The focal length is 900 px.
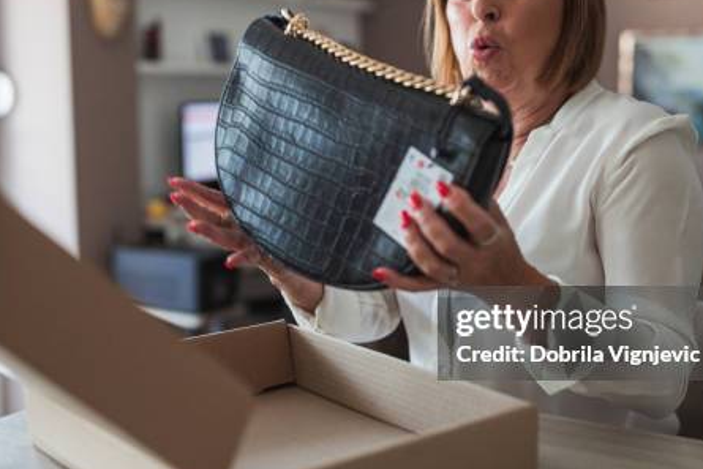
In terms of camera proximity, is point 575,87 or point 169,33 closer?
point 575,87

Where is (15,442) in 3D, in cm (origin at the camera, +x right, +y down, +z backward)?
(-34, 21, -91)

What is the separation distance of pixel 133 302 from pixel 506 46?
0.83 m

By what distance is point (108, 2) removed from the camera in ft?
9.85

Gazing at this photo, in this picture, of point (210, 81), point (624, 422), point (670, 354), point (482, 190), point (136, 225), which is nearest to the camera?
point (482, 190)

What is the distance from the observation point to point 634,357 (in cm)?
108

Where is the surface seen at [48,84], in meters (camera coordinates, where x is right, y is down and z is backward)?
(-0.99, -0.49, -2.94)

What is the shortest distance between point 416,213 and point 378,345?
0.64m

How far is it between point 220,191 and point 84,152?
2.11 metres

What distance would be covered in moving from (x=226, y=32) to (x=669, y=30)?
2.07 metres

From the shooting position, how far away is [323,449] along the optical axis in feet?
2.74

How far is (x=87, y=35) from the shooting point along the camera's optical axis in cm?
296

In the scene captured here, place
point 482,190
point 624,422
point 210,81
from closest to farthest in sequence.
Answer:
point 482,190 < point 624,422 < point 210,81

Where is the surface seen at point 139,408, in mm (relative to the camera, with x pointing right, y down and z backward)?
(-134, 110, -573)

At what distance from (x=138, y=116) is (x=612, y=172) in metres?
2.34

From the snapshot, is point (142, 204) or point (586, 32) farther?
point (142, 204)

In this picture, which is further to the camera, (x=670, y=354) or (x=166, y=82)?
(x=166, y=82)

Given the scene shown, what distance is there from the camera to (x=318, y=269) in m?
0.88

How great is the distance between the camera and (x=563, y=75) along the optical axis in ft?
4.43

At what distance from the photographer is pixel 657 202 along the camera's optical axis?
3.84ft

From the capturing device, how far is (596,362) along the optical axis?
1075mm

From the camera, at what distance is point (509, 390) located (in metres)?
1.24

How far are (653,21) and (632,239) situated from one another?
3466 millimetres
